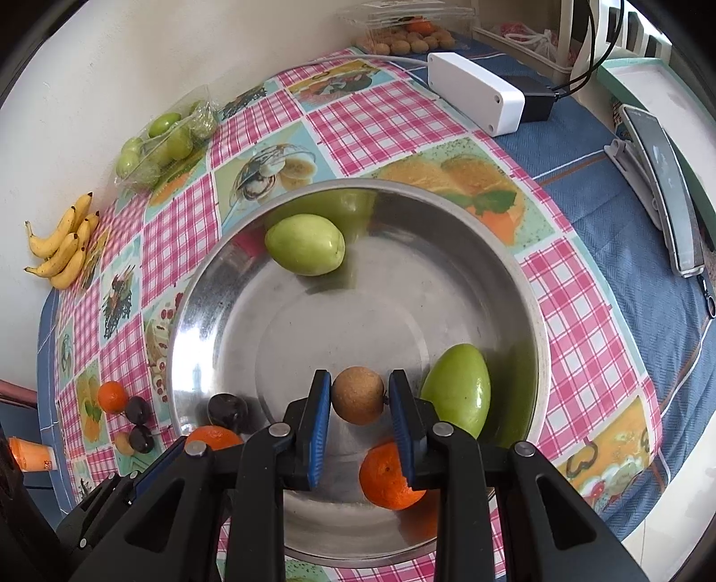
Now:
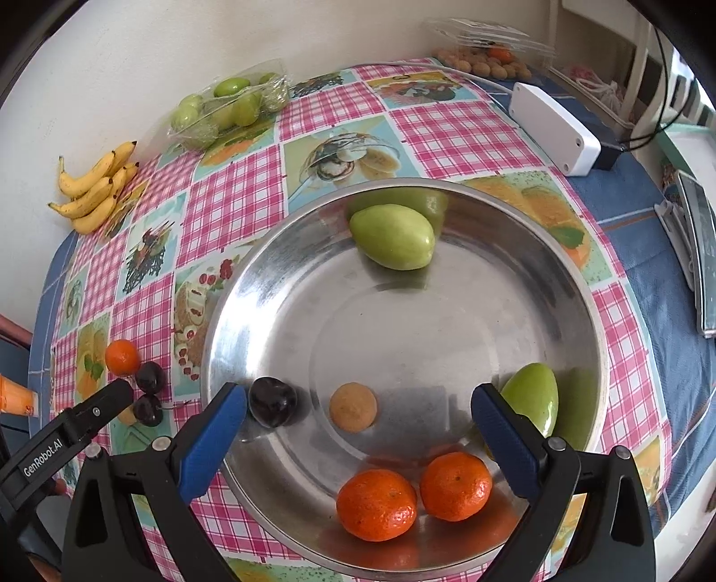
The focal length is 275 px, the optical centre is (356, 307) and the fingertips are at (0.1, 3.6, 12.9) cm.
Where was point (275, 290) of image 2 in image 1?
[217, 315]
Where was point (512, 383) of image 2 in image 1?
[436, 367]
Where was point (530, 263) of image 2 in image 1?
[446, 240]
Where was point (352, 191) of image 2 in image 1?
[261, 212]
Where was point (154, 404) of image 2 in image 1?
[145, 432]
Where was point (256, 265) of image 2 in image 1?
[194, 297]
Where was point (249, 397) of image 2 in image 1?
[208, 413]
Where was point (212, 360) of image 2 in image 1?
[173, 387]
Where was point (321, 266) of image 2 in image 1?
[251, 284]
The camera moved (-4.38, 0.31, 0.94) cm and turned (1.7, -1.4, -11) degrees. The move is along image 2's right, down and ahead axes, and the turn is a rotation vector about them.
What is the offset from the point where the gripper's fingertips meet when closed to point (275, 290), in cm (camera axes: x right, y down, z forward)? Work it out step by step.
In image 1: (217, 315)
Lens distortion: too large to triangulate
Estimated depth ≈ 17.7 cm
Right of the camera ≈ -5.4 cm
Down from the camera ≈ -1.1 cm
From the fingertips = (right, down, depth) − fingertips = (-5.4, -1.1, 17.7) − (0.1, 3.6, 12.9) = (-5.5, -4.7, 4.8) cm
Would the fingertips close on that exact spot? no
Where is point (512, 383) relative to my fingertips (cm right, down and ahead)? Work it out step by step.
In image 1: (436, 367)
Lens distortion: too large to triangulate
Estimated depth ≈ 12.1 cm
Right of the camera ≈ 8.0 cm
Down from the camera ≈ 3.8 cm
From the fingertips = (right, down, depth) − fingertips = (8.0, 3.8, 12.1) − (0.1, 3.6, 12.9) = (7.9, 0.2, -0.8) cm
Would the fingertips close on that exact spot? no
